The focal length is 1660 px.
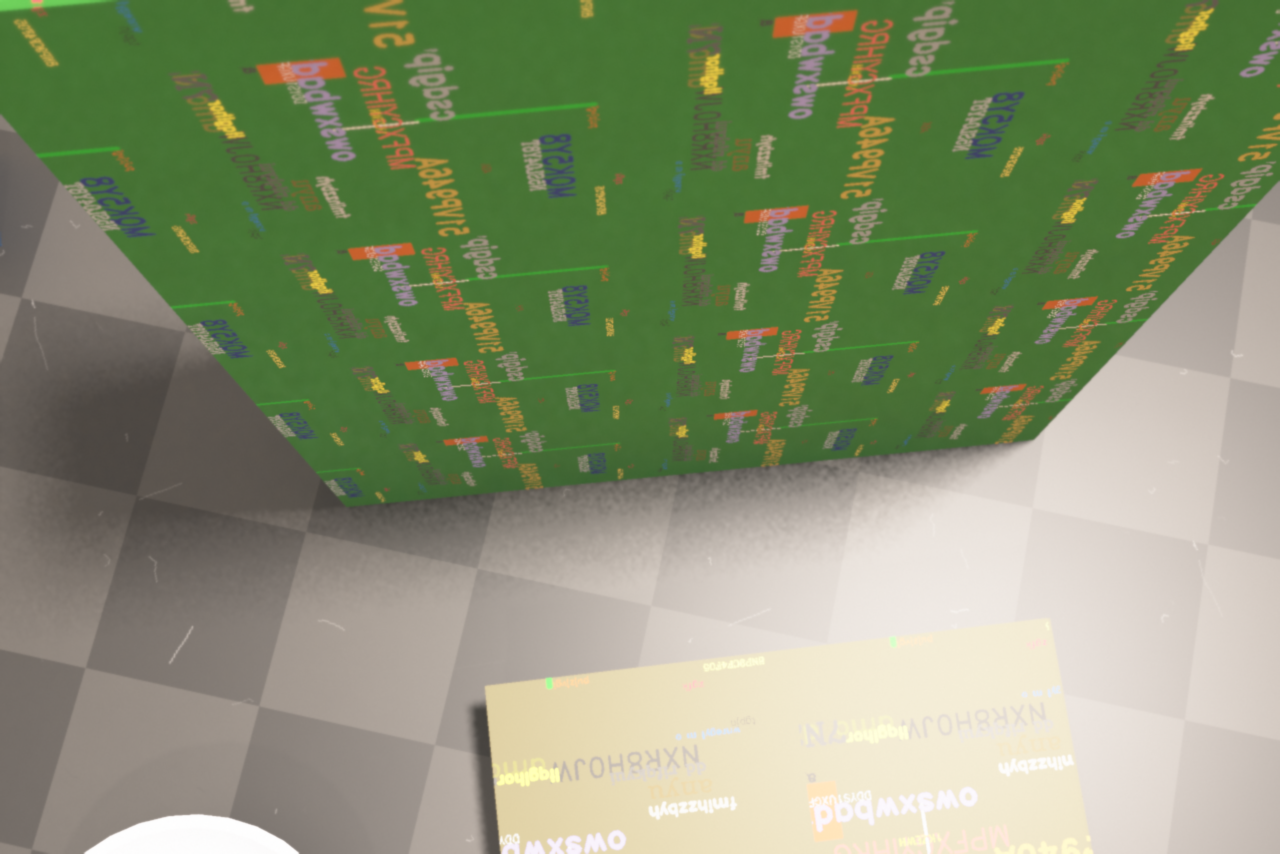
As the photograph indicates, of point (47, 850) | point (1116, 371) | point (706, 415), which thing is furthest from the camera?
point (1116, 371)

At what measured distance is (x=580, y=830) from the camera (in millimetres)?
414

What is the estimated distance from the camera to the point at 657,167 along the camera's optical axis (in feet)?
0.829

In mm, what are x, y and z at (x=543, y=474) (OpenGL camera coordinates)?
(-26, -13, -447)

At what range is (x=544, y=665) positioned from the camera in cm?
45.1

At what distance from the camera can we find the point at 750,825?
414 millimetres

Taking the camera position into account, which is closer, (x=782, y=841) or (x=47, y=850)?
(x=782, y=841)

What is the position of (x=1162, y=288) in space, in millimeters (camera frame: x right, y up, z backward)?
(107, 28, -338)

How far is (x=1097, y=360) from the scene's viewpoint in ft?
1.274

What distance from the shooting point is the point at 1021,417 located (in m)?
0.437

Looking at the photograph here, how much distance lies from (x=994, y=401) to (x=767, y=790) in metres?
0.113

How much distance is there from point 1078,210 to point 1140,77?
0.052 metres

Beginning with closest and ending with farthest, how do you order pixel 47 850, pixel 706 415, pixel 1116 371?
pixel 706 415 → pixel 47 850 → pixel 1116 371

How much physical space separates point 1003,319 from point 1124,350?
13.8cm

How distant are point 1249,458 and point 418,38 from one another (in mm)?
331

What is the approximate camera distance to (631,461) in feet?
1.450

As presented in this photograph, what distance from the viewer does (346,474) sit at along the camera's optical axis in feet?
1.393

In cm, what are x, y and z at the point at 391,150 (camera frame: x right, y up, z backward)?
(-3.6, 4.0, -23.7)

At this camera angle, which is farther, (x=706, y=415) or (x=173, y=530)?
(x=173, y=530)

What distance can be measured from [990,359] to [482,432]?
0.120 m

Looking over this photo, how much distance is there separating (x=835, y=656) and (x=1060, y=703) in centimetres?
5.8

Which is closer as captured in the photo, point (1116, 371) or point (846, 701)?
point (846, 701)

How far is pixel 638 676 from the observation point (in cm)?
42.3
